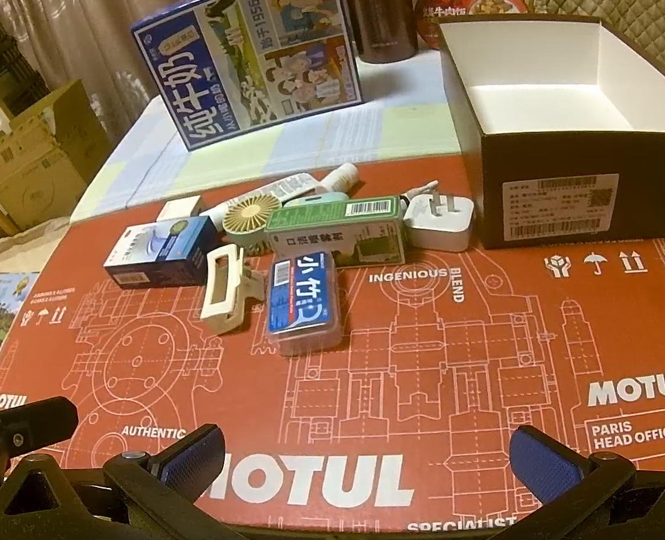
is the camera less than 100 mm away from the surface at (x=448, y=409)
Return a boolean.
False
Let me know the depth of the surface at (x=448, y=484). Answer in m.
0.244 m
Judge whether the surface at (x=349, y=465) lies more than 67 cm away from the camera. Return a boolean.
False
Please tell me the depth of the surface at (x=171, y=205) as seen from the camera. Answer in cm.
51.0 cm
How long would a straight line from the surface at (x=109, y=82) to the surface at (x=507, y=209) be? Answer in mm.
1942 mm
